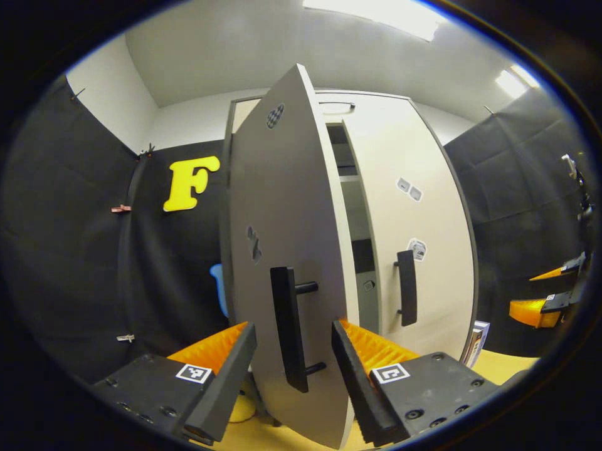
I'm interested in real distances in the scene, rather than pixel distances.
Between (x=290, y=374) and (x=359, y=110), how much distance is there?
0.59 m

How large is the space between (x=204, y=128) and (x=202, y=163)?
0.40 meters

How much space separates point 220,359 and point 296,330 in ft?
0.23

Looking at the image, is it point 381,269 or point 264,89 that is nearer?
point 381,269

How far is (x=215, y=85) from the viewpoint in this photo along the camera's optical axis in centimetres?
111.8

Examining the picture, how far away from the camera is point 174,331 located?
678 millimetres

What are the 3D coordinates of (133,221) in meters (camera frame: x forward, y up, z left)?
(0.755, 0.028, 0.841)

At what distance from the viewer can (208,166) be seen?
93.8cm

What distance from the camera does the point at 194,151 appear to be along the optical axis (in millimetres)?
947

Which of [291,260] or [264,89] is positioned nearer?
[291,260]

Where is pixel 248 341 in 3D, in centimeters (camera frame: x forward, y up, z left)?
(11.0, -8.8, 3.4)

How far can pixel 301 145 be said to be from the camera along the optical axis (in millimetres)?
192

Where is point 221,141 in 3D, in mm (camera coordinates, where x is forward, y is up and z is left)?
(990, 545, 447)

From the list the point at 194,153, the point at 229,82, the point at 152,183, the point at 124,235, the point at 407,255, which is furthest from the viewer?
the point at 229,82

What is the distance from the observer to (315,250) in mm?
168

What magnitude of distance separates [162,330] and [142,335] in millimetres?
131

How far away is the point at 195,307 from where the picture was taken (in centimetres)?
74.5

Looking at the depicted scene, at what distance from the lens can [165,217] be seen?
819mm

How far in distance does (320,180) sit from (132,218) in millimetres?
1051

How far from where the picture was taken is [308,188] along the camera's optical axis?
0.18 metres

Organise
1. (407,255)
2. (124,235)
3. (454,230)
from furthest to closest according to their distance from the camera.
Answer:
(124,235), (454,230), (407,255)

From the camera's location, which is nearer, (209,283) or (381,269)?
(381,269)

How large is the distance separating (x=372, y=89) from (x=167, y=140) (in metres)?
1.76
